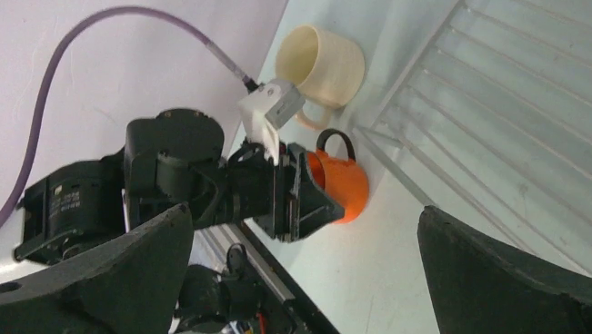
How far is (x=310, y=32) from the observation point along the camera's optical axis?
20.17 inches

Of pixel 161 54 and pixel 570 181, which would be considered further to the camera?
pixel 161 54

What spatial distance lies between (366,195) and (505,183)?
16.8cm

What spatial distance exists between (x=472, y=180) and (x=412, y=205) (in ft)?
0.249

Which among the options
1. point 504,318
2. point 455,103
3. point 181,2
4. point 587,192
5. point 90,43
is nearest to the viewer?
point 504,318

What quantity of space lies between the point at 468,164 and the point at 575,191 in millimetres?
100

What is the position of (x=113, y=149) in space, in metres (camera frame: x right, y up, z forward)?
(-0.333, 0.032, 0.724)

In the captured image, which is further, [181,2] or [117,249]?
[181,2]

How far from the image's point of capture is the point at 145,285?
10.6cm

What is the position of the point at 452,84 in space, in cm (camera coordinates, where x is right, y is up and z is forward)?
(17.5, 9.2, 43.1)

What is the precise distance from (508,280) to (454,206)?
35.5cm

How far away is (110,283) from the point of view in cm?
8.8

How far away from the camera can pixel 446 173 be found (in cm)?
42.3

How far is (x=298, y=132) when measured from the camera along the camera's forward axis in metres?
0.621

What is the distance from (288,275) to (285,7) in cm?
50.8

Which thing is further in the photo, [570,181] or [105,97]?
[105,97]

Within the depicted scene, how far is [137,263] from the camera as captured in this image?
10.1 centimetres

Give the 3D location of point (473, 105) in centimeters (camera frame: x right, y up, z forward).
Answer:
(18.9, 6.5, 41.1)

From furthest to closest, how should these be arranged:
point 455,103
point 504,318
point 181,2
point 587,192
point 181,2 > point 455,103 > point 587,192 > point 504,318

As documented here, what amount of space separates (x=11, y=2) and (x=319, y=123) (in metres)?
0.462

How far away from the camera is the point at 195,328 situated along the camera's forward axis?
530mm

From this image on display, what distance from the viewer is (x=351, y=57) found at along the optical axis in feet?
1.695

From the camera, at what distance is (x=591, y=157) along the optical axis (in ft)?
1.064
